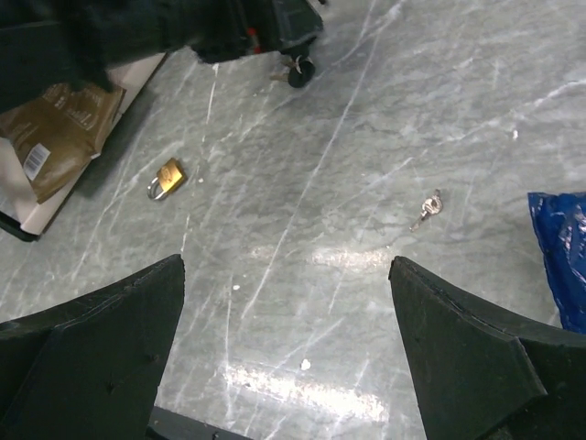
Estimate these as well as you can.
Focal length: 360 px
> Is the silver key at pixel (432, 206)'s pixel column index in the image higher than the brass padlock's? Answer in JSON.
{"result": "yes"}
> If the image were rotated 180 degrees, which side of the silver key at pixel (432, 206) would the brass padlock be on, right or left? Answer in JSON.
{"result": "right"}
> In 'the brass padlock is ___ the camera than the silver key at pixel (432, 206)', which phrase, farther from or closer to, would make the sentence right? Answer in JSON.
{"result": "farther from"}
